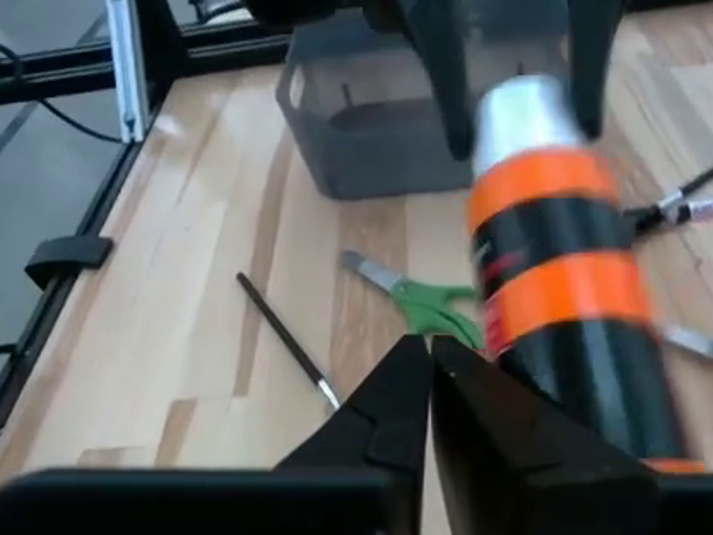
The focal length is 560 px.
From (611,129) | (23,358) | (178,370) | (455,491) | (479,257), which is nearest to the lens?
(455,491)

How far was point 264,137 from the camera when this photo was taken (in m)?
0.48

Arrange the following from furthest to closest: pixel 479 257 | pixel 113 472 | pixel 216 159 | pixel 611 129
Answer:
pixel 216 159 → pixel 611 129 → pixel 479 257 → pixel 113 472

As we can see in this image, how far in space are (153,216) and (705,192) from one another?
15.24 inches

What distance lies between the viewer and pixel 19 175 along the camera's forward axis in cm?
208.0

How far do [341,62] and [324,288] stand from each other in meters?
0.21

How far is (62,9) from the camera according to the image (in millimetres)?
3070

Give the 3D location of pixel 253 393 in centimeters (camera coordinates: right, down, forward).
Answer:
(-5.5, 6.9, 30.4)

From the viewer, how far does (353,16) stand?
0.43 m

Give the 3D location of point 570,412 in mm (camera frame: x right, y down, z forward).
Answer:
(34, 23, 87)

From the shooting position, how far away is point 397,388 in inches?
3.13

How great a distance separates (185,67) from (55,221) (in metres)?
1.51

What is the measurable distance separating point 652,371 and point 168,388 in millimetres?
279

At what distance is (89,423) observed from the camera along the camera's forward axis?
0.31 m

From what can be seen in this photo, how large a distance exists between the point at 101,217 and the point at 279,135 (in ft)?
0.51

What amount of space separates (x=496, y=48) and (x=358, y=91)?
0.396 feet

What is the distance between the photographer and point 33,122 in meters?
2.35

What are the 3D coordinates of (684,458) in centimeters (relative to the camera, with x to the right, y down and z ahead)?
(5.1, 3.0, 8.4)

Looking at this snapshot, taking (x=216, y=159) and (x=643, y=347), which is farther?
(x=216, y=159)

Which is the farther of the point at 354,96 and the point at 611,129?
the point at 354,96

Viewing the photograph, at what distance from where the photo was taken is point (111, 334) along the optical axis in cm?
35.2

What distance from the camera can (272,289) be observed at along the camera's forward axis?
35.4 centimetres

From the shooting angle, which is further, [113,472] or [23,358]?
[23,358]
